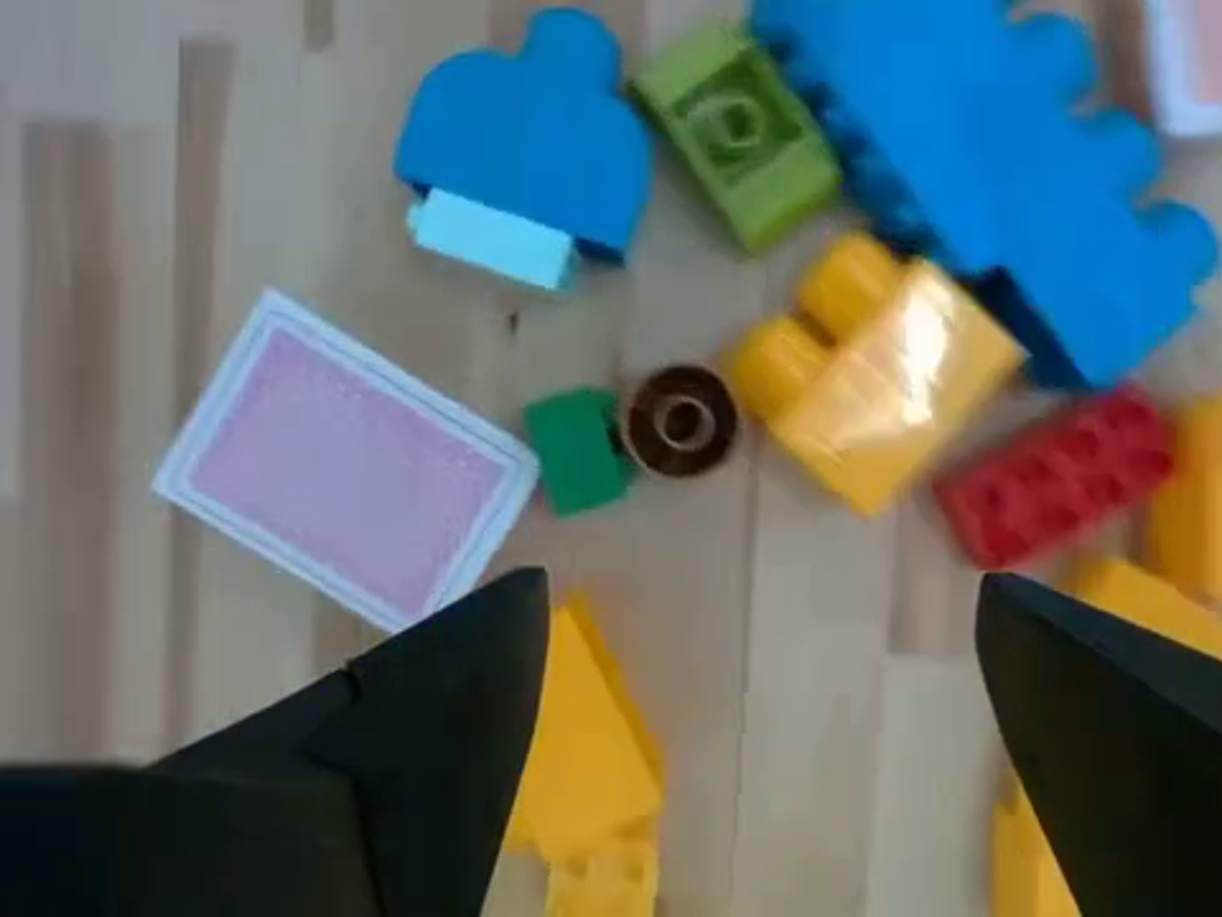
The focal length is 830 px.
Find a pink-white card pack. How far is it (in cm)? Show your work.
Position in the image: (327, 462)
Endpoints: (209, 387), (490, 557)
Size in the image = √((490 - 209)² + (557 - 387)²) = 328 px
Physical size ≈ 9.1 cm
Depth = focal length × physical size / size in the image = 830 × 9.1 / 328 = 23.0 cm
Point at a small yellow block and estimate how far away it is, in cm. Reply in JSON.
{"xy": [594, 773], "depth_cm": 22.7}
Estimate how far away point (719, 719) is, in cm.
26.0
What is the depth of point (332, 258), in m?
0.25
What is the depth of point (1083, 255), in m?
0.23
